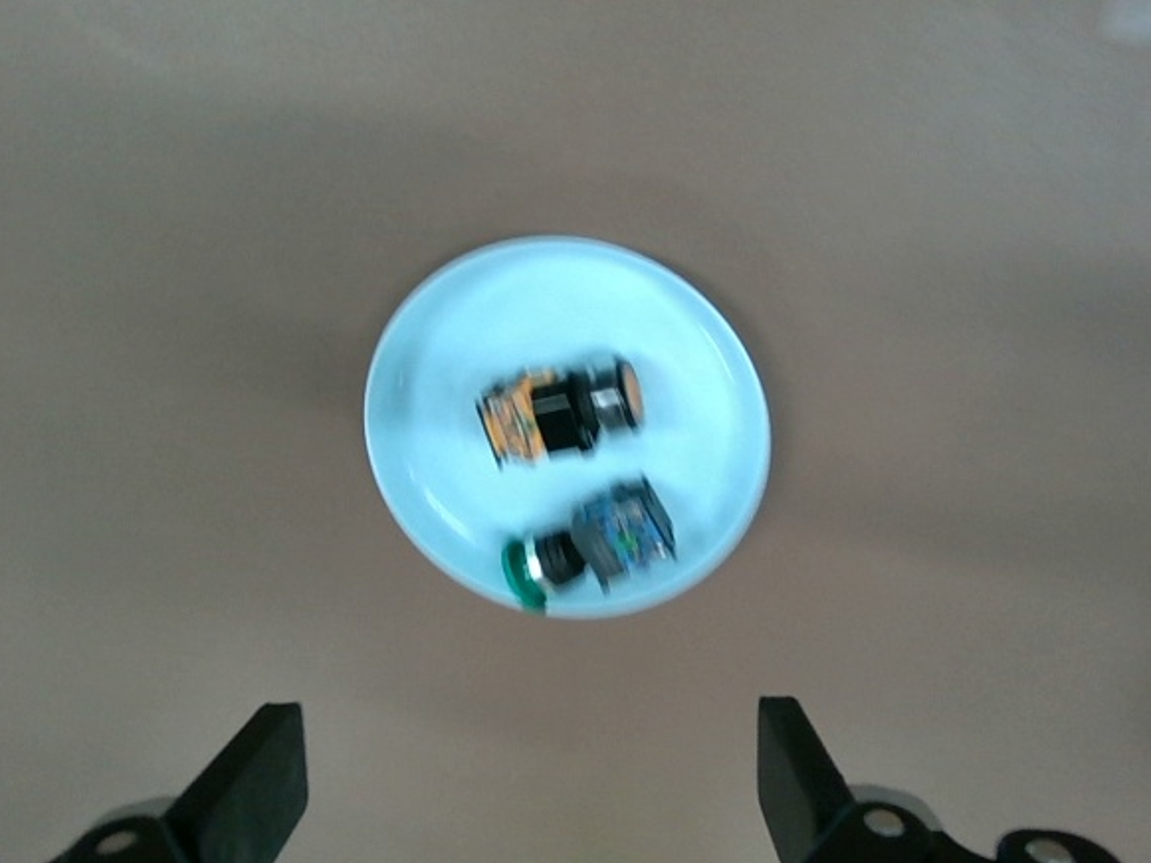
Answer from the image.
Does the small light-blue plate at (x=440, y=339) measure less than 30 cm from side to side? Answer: Yes
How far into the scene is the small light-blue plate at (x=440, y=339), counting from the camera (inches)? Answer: 14.0
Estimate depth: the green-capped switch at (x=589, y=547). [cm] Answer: 35.6
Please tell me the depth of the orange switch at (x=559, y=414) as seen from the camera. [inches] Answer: 13.1
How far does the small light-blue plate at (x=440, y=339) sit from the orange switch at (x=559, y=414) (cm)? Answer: 7.0
